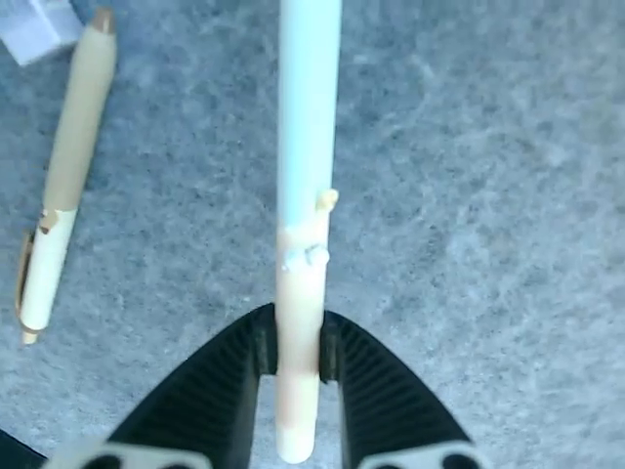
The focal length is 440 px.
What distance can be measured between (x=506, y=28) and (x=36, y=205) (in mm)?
168

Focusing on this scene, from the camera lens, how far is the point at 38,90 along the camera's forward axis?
0.141m

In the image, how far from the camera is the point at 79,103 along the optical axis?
0.435ft

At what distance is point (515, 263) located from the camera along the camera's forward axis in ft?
0.519

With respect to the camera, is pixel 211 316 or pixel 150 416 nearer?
pixel 150 416

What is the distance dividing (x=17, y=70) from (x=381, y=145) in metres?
0.118

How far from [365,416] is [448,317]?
0.311ft

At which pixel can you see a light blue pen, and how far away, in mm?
(310, 147), 101 mm

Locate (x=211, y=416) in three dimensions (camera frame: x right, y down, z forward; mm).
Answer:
(-22, 35, 86)

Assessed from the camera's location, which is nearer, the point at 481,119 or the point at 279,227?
the point at 279,227

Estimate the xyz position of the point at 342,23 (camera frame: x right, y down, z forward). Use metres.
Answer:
(0.005, -0.059, 0.124)

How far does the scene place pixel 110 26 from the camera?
0.125 m

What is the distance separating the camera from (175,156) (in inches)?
5.85

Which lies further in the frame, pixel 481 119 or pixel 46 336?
pixel 46 336

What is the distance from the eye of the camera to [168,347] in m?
0.194

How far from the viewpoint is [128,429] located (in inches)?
3.13

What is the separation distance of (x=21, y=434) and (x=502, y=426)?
0.247 m

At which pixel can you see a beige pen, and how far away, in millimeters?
(62, 176), 146 millimeters

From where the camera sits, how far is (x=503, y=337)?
0.175m
